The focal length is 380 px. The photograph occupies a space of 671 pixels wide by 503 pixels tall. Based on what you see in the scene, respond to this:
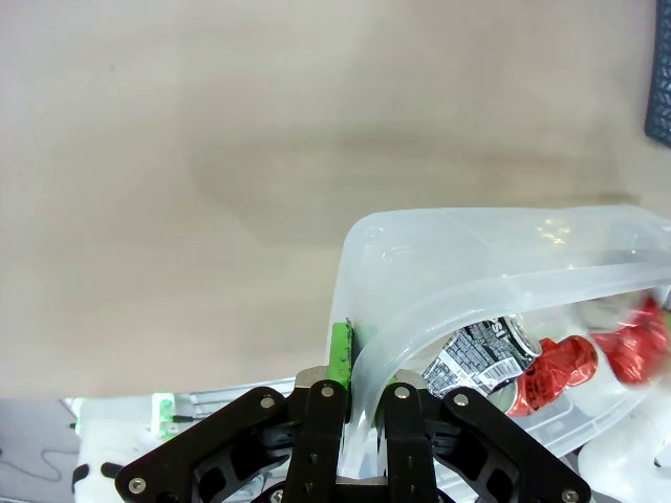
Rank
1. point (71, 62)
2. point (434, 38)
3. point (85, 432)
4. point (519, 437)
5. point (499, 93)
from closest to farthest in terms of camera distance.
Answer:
1. point (519, 437)
2. point (71, 62)
3. point (434, 38)
4. point (499, 93)
5. point (85, 432)

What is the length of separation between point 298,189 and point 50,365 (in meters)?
0.338

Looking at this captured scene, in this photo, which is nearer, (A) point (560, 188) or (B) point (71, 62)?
(B) point (71, 62)

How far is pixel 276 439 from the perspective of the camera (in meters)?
0.102

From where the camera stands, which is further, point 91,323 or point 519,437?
point 91,323

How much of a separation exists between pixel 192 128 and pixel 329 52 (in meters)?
0.117

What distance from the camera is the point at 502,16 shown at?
0.264 metres

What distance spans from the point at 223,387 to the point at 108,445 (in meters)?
0.217

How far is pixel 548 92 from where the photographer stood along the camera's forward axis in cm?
31.2

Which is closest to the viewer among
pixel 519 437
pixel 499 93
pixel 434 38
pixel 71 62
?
pixel 519 437

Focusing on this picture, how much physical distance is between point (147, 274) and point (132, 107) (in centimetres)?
14.5

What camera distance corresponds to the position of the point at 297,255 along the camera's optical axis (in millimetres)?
338

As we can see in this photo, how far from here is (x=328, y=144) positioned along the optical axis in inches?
11.55

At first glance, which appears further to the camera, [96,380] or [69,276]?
[96,380]

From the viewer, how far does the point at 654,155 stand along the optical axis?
15.64 inches

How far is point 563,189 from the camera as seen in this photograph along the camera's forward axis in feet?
1.245

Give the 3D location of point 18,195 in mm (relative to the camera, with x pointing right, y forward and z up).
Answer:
(-269, 238, 52)

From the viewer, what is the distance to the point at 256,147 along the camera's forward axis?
0.280 metres

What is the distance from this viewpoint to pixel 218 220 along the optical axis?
302mm

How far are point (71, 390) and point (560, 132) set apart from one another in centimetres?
62.2

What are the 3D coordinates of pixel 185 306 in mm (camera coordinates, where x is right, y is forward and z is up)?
(-141, 336, -46)

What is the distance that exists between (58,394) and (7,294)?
5.91 inches

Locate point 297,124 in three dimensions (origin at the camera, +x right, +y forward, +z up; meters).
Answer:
(-0.030, 0.279, 0.102)
